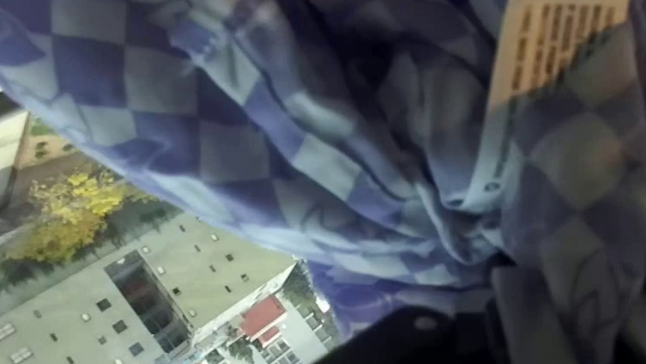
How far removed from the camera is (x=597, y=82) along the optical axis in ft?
0.369

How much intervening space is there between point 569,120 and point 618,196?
0.017 meters

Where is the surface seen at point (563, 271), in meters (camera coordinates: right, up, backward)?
(0.044, -0.016, -0.110)

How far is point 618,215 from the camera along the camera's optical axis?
0.109m

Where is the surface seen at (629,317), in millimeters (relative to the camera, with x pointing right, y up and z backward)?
(56, -25, -109)

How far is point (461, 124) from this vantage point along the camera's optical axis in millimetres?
127

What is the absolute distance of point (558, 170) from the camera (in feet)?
0.368

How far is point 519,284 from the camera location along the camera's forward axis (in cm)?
11.5

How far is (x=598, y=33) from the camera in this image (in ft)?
0.370

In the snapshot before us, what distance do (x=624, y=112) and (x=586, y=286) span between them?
1.31 inches

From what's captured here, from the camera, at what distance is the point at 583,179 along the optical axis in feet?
0.364

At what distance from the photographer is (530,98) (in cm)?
11.6

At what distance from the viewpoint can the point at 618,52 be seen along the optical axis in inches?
4.41

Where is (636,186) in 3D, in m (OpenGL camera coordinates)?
(0.058, -0.001, -0.110)
